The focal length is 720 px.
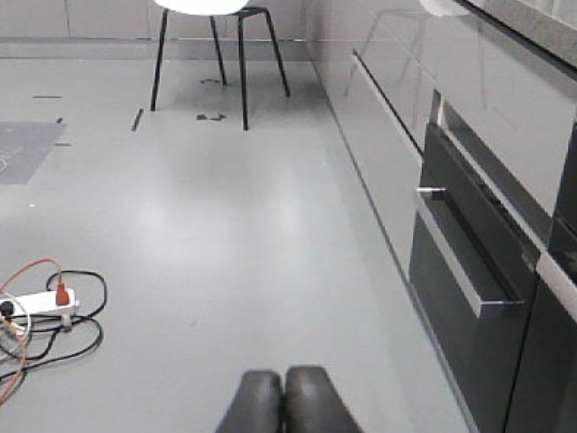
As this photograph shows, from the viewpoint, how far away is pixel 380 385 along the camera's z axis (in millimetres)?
1548

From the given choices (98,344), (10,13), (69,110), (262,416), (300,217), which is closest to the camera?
(262,416)

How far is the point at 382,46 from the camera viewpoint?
6.371ft

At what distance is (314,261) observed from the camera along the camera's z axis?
6.635ft

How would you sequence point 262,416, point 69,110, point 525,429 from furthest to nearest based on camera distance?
1. point 69,110
2. point 525,429
3. point 262,416

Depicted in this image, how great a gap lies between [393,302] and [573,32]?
110.0 centimetres

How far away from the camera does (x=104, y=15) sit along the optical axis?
3.75 metres

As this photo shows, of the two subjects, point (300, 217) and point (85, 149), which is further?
point (85, 149)

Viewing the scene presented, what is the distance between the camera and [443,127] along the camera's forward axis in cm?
141.5

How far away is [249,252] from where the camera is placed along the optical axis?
6.743 feet

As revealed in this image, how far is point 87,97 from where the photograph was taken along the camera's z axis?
10.711ft

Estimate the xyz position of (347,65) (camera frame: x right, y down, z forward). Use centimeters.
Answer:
(20.9, -53.6, 258.1)

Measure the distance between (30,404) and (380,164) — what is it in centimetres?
113.5

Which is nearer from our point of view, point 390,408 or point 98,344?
point 390,408

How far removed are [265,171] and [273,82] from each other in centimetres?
107.3

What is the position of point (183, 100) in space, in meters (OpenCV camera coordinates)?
(-0.470, -0.521, 3.255)

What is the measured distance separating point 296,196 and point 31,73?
1.84m

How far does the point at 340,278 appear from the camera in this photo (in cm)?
193.6

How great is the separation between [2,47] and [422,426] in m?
3.21

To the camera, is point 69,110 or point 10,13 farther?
point 10,13

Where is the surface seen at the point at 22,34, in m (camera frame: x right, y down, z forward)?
(-1.373, -0.942, 3.775)

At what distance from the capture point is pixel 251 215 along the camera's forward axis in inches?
88.95

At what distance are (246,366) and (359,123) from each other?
3.545 ft
